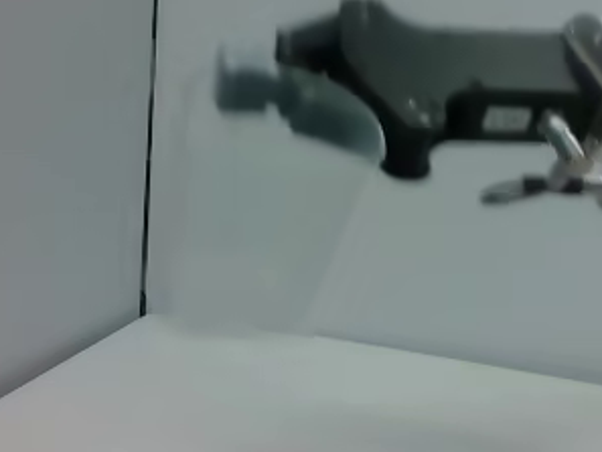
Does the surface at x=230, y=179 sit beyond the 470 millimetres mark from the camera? yes
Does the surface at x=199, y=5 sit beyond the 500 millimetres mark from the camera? yes
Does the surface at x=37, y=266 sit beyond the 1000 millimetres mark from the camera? no
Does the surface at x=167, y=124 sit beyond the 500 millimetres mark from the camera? yes
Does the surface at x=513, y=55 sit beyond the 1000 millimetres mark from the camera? no
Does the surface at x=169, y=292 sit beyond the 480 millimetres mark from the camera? yes
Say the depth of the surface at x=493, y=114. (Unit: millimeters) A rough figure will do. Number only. 526
